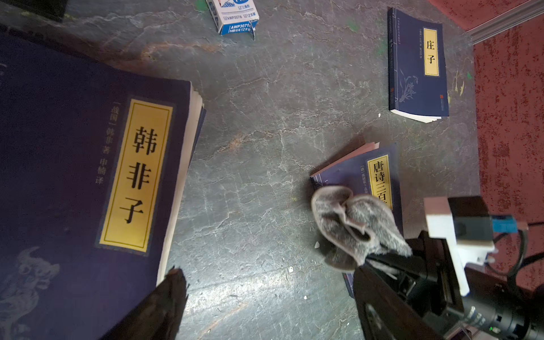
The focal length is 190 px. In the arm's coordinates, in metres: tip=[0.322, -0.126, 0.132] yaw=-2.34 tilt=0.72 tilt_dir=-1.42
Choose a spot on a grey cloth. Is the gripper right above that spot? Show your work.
Grey cloth: at (356, 221)
Spot straight below the gripper: (216, 228)
Offset right in the image ≈ 0.152 m
Offset up in the image ≈ 0.002 m
Image right, in the arm's axes = (cos(yaw), sin(yaw)) = (cos(-2.34), sin(-2.34)) = (-0.696, -0.718)
Image up, in the arm's axes = (-sin(yaw), cos(yaw)) = (0.718, -0.696)
Move = offset right * image right + offset up * image up = 0.152 * (-0.696, -0.718) + 0.002 * (0.718, -0.696) = (-0.104, -0.111) m
Goal = tip + move = (0.322, -0.126) + (-0.104, -0.111) = (0.218, -0.237) m
Distance to move = sqrt((-0.104)^2 + (-0.111)^2) = 0.152 m
Lined up (within 0.02 m)? 0.152 >= 0.02, so no
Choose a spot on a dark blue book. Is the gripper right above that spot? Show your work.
Dark blue book: at (365, 171)
Spot straight below the gripper: (216, 228)
Offset right in the image ≈ 0.214 m
Offset up in the image ≈ 0.061 m
Image right, in the arm's axes = (cos(yaw), sin(yaw)) = (cos(-2.34), sin(-2.34)) = (-0.696, -0.718)
Image up, in the arm's axes = (-sin(yaw), cos(yaw)) = (0.718, -0.696)
Move = offset right * image right + offset up * image up = 0.214 * (-0.696, -0.718) + 0.061 * (0.718, -0.696) = (-0.105, -0.196) m
Goal = tip + move = (0.322, -0.126) + (-0.105, -0.196) = (0.217, -0.322) m
Distance to move = sqrt((-0.105)^2 + (-0.196)^2) = 0.222 m
Lined up (within 0.02 m)? 0.222 >= 0.02, so no
